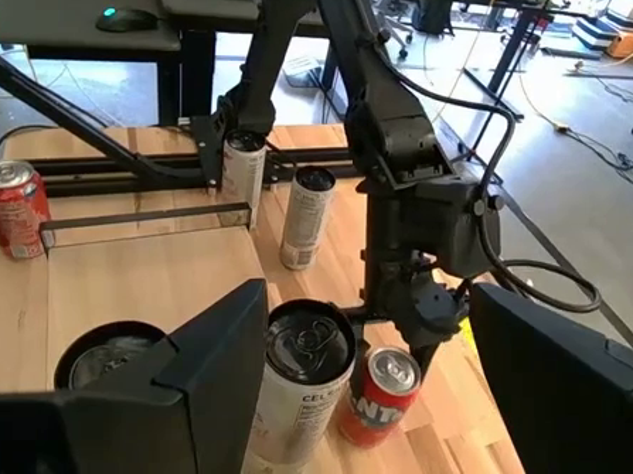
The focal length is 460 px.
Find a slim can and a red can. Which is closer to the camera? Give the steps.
Slim can: pixel (312, 178), depth ≈ 61.0 cm
Red can: pixel (10, 184), depth ≈ 53.1 cm
Comparison: 53.1 < 61.0
Answer: red can
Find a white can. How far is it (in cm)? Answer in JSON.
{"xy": [242, 146], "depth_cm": 63.3}
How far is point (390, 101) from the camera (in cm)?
41.8
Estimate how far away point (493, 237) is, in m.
0.377
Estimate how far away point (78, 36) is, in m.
0.942
